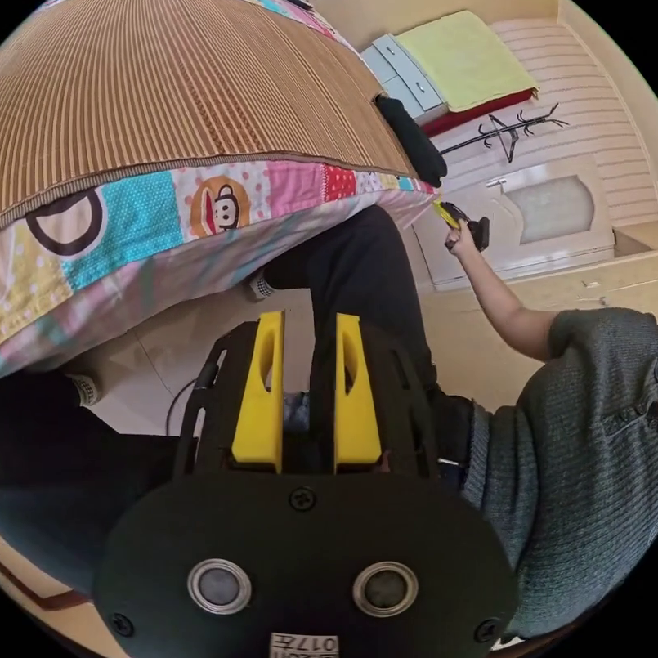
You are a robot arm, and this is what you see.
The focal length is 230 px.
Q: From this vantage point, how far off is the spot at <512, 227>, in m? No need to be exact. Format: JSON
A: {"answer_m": 2.01}
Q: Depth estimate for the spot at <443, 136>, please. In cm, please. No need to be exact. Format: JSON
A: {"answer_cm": 186}
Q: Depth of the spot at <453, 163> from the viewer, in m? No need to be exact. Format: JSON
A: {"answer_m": 2.02}
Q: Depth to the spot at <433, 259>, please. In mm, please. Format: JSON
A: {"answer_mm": 2773}
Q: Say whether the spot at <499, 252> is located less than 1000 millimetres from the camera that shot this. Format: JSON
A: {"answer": false}
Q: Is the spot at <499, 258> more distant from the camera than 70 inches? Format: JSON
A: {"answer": true}
